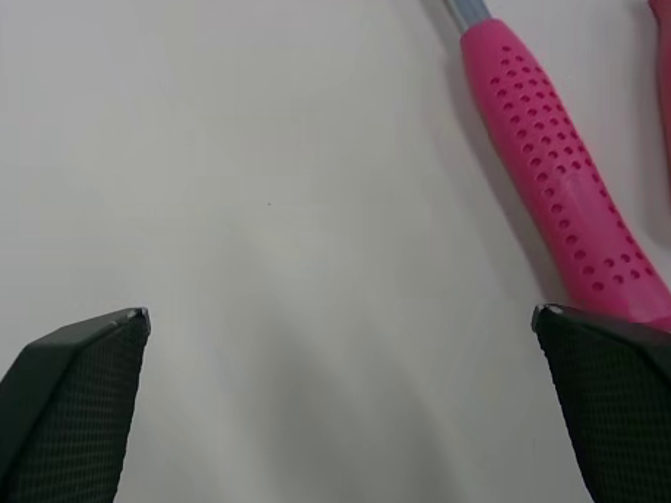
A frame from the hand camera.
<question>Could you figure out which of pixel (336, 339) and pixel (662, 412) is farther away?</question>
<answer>Pixel (336, 339)</answer>
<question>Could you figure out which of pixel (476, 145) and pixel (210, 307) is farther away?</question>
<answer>Pixel (476, 145)</answer>
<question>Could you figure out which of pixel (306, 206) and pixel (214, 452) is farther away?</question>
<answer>Pixel (306, 206)</answer>
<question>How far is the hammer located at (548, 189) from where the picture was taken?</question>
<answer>Approx. 6.3 in</answer>
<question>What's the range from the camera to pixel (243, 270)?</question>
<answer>Approx. 6.3 in</answer>
